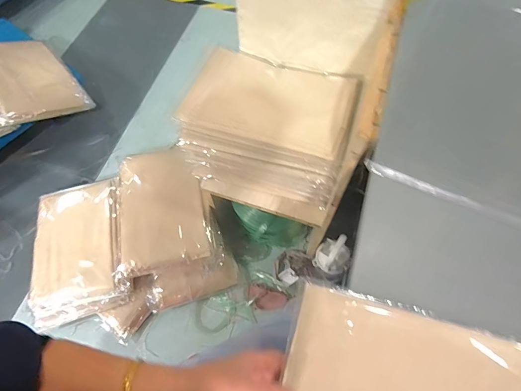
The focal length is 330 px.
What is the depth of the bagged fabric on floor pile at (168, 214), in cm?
101.9
